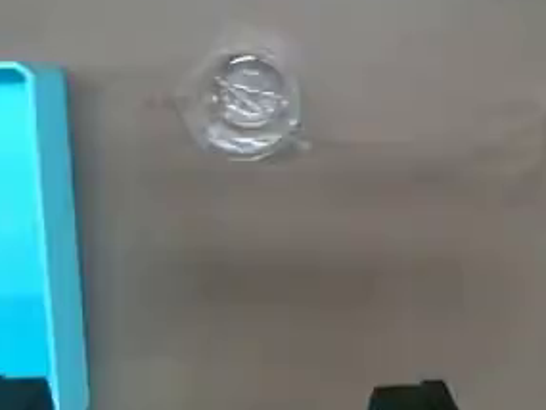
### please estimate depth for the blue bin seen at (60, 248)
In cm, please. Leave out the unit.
57

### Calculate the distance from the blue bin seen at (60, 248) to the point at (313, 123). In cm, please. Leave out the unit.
22

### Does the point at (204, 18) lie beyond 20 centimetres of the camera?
yes

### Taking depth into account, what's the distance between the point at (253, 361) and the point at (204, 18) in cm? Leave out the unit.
29

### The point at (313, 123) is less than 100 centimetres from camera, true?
yes

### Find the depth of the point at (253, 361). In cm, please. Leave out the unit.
65

